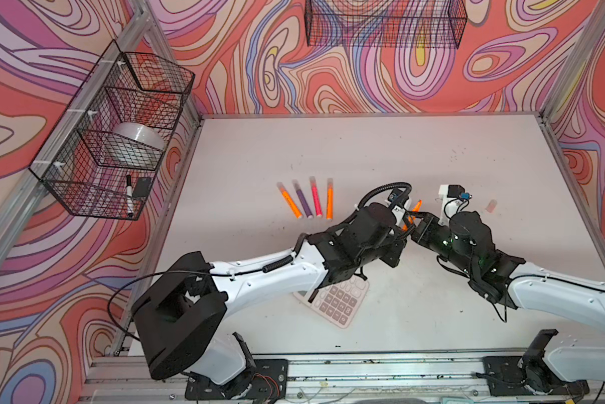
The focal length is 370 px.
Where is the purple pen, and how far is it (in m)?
(295, 184), 1.055 m
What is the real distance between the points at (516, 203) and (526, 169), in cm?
14.2
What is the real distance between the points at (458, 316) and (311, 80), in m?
0.788
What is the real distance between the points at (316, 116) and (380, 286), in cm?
62.9
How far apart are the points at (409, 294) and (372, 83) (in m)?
0.654
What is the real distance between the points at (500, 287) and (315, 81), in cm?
81.2
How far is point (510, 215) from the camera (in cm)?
100.6
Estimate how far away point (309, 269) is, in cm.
55.1
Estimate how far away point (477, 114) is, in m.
1.284
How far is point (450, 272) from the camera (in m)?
0.715
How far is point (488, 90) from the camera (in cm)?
122.2
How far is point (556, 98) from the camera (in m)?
1.219
